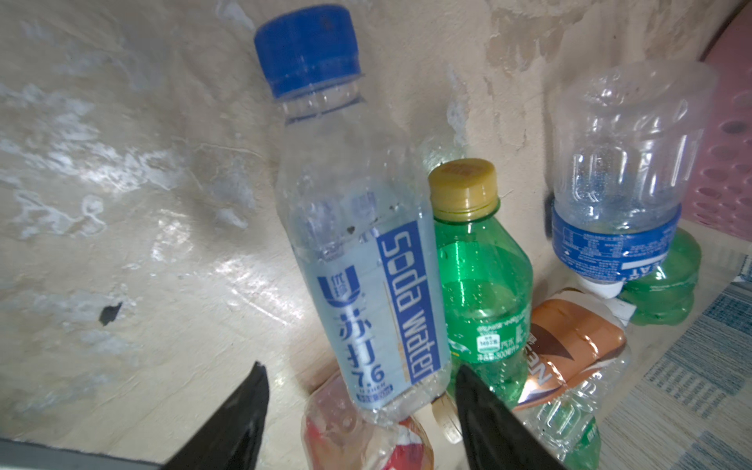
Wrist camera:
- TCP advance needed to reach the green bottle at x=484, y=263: 4.0 centimetres
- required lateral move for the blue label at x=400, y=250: Right
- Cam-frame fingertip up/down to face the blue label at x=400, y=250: Up
